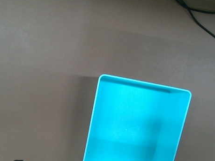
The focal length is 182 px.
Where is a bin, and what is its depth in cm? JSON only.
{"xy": [136, 141], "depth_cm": 58.1}
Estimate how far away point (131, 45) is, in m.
0.537
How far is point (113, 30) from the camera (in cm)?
53.0
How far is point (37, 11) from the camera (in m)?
0.519
